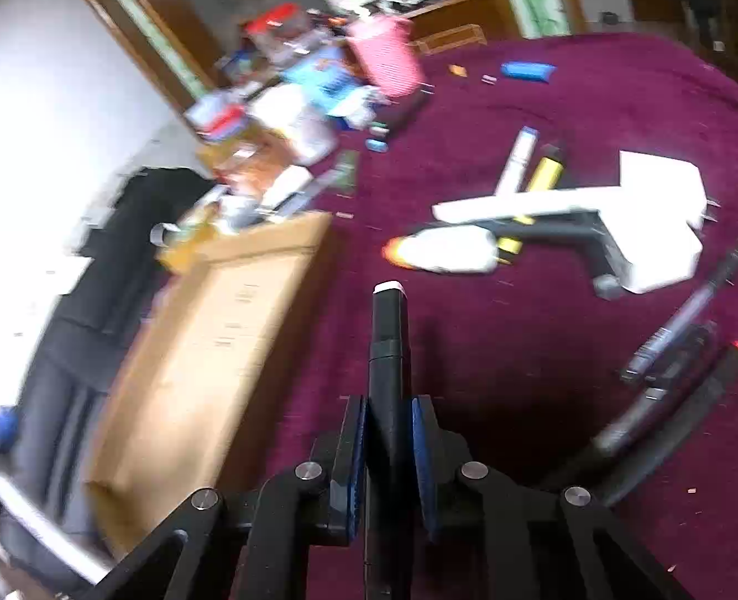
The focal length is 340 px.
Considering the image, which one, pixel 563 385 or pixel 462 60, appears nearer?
pixel 563 385

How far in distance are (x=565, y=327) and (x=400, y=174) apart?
22.3cm

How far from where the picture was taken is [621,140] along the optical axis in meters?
0.210

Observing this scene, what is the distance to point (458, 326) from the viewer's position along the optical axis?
187mm

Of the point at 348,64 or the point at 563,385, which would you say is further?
the point at 348,64

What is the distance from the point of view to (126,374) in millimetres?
284

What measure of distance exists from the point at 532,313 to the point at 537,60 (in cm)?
46.1

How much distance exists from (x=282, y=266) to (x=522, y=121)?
0.914 ft

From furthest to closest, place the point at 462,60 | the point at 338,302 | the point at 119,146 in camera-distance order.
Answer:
1. the point at 119,146
2. the point at 462,60
3. the point at 338,302

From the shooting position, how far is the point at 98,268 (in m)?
0.992

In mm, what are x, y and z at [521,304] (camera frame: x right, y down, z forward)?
(84, 2, 175)

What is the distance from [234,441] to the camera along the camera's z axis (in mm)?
169

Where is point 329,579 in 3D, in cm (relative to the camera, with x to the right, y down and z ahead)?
(-2.2, 14.0, 12.8)

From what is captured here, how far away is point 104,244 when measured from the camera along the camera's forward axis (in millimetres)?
1029

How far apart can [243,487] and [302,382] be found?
80mm

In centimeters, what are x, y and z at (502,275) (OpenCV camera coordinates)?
(8.0, -1.5, 19.3)

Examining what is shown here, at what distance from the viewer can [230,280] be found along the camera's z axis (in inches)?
13.72

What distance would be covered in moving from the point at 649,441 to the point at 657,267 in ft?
0.289

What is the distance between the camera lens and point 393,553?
0.263 feet

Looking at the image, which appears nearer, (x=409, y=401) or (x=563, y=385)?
(x=409, y=401)

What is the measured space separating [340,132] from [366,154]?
0.130 metres

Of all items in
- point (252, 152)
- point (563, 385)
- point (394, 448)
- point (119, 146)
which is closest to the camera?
point (394, 448)

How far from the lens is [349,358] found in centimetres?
21.1
